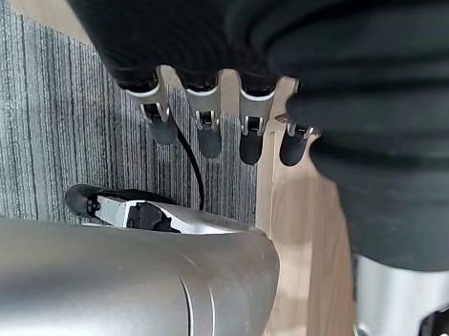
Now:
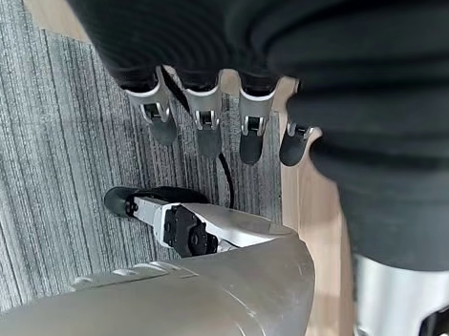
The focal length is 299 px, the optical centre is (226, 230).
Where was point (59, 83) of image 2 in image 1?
[31, 71]
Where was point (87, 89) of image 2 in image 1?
[60, 80]
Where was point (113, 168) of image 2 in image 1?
[79, 165]
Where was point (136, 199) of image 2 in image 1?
[99, 197]
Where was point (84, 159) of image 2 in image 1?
[48, 152]
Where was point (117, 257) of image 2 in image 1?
hidden
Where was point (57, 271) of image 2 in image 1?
hidden
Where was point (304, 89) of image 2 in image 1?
on the gripper
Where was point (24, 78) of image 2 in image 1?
out of view
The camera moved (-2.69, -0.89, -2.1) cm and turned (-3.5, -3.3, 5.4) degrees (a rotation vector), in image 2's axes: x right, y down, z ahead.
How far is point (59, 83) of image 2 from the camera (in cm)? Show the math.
Match in image 1: (31, 71)
Lens distortion: small
Without the rotation = (31, 71) rotated by (3.5, 3.3, -5.4) degrees = (34, 72)
Parallax in x = 34 - 59 = -25 px
Pixels from centre = 34 - 226 = -192 px
Depth = (focal length * move right - pixels from centre * move ahead) / parallax = (299 * (-2.69) - (-192) * (-2.1)) / (-25) = (-804.31 - 403.2) / (-25) = -1207.51 / (-25) = 48.3 cm
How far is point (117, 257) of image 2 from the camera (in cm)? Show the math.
Match in image 1: hidden, so can't triangulate
Estimated depth ≈ 56.8 cm
